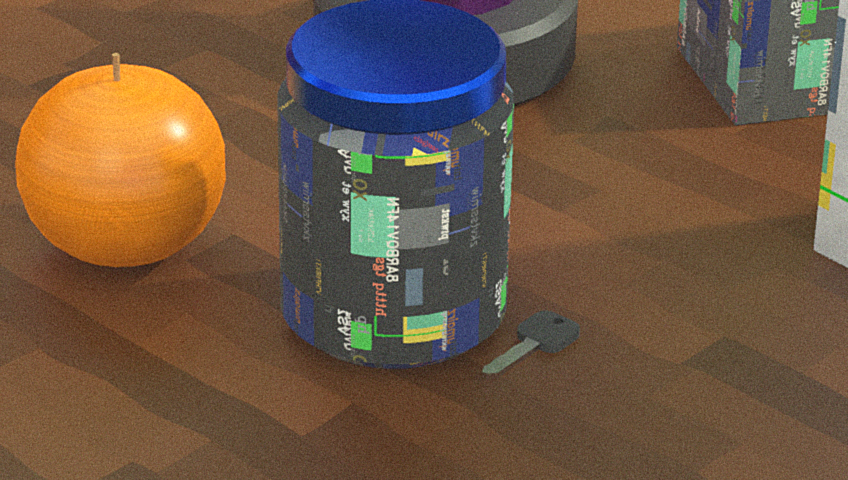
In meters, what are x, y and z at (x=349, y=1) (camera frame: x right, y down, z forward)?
(-0.030, -0.097, 1.108)

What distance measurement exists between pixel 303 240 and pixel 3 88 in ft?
0.779

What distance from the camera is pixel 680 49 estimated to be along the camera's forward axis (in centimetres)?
114.7

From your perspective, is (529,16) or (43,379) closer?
(43,379)

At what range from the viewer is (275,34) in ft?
3.800

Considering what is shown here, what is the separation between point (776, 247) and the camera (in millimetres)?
1016

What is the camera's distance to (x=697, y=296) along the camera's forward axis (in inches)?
38.81

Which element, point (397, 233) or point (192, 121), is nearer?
point (397, 233)

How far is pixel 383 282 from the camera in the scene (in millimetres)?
918

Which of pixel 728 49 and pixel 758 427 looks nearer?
pixel 758 427

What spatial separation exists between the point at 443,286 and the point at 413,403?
4.1cm

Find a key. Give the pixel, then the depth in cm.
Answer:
(534,339), 95.4 cm

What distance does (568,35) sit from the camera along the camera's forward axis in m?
1.113

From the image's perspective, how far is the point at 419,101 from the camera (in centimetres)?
88.6

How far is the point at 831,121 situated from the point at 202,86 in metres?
0.274

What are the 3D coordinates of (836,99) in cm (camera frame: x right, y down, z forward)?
(14.8, -5.0, 97.7)

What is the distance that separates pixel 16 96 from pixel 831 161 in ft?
1.105

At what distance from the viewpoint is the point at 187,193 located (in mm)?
965
